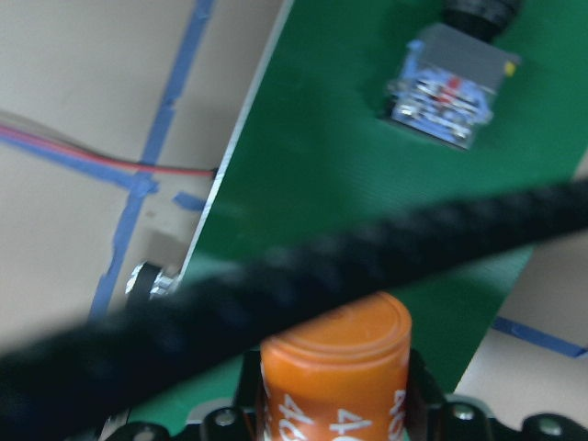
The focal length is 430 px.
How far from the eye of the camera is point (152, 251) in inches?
10.60

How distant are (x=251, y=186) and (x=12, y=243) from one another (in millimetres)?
177

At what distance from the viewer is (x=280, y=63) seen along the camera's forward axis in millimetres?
176

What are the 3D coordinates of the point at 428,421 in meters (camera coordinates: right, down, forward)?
(0.034, 0.051, 0.109)

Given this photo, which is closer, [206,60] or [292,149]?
[292,149]

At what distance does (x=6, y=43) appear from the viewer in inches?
9.35

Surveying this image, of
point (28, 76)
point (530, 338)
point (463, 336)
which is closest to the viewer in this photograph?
point (463, 336)

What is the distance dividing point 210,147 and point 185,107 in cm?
2.7

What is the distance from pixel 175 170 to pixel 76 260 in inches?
3.41

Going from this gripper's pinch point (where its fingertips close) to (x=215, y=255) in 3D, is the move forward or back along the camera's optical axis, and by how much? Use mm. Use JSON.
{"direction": "forward", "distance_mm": 35}

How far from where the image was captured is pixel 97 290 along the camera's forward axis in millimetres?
274

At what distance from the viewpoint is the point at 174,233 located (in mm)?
267

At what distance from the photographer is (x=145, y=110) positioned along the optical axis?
249mm

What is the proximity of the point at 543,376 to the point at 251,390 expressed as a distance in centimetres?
26.9

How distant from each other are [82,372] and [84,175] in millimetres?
169

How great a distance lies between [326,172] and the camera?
0.613 feet

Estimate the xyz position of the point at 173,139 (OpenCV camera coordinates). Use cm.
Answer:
(-7.3, -4.9, 25.4)

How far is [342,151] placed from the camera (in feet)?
0.607

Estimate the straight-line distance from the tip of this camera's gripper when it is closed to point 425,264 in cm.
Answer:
6.2

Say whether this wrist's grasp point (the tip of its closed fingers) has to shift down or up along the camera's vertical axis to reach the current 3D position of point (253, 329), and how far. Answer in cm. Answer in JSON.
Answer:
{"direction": "up", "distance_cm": 2.3}

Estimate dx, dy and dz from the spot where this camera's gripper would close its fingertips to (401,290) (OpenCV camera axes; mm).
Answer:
(37, -25, 41)

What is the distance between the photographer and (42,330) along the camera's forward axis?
0.279 metres

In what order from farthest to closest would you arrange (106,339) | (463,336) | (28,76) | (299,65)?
(28,76) → (463,336) → (299,65) → (106,339)

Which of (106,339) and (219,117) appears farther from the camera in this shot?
(219,117)

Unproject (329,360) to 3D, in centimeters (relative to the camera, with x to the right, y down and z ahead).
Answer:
(0.9, 3.7, 11.5)

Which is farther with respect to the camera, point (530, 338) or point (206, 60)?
point (530, 338)

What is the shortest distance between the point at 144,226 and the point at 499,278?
0.203 m
